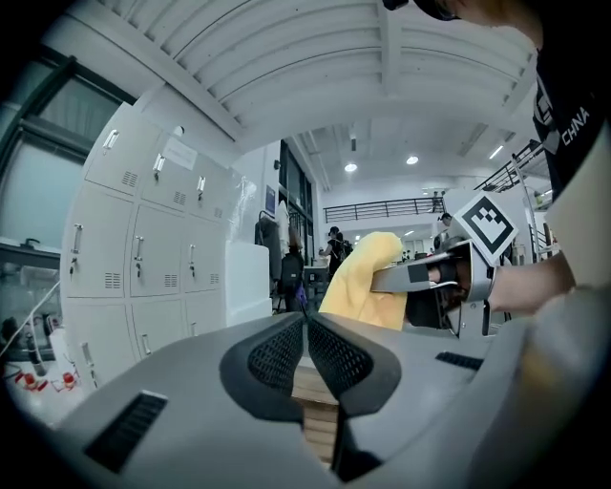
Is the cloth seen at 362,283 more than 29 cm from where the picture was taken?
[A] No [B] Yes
A
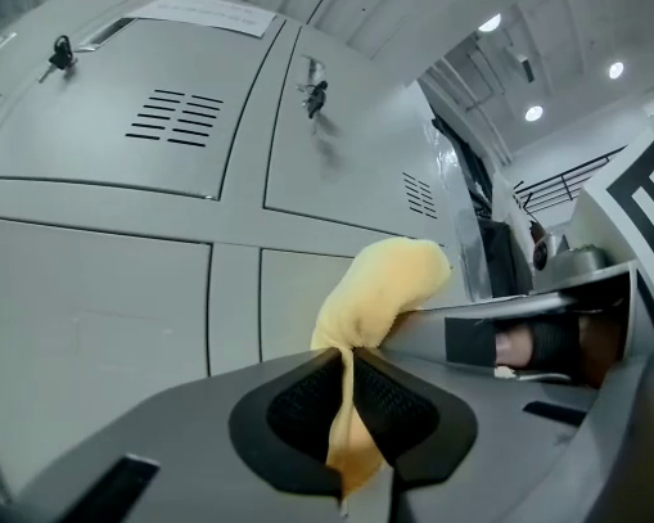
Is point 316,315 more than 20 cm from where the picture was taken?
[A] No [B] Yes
A
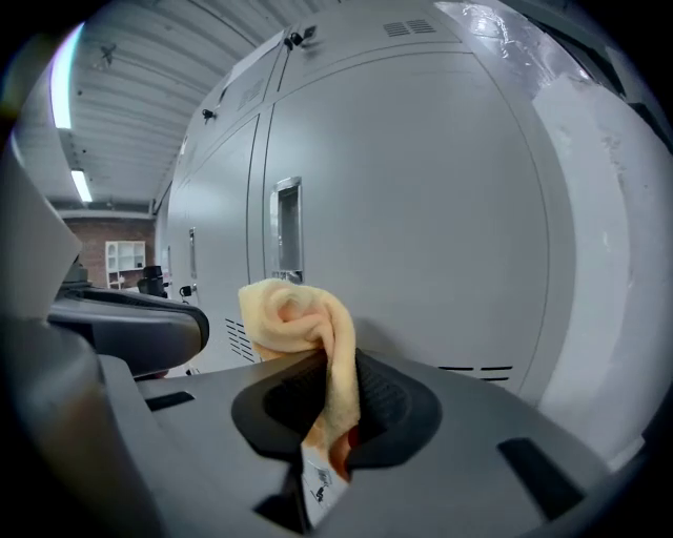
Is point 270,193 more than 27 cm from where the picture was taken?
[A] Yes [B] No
B
